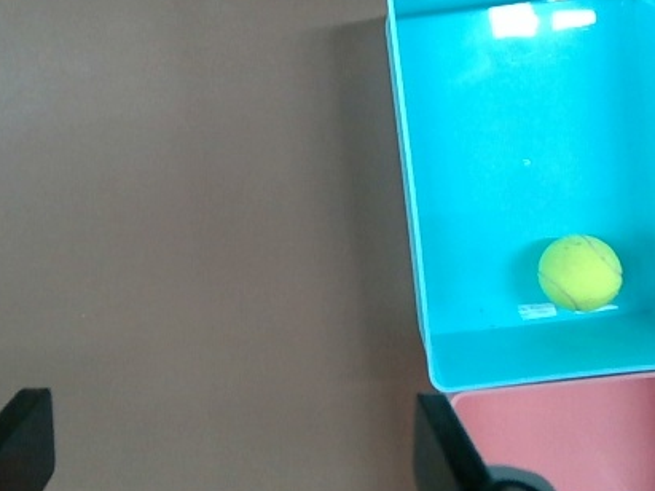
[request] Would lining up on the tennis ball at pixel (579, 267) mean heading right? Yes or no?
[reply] yes
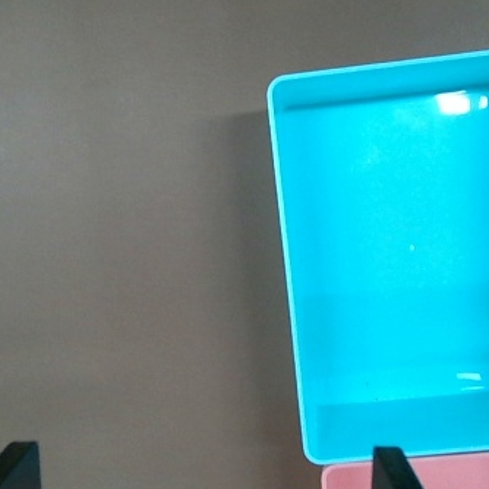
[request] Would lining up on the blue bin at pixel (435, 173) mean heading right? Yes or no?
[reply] yes
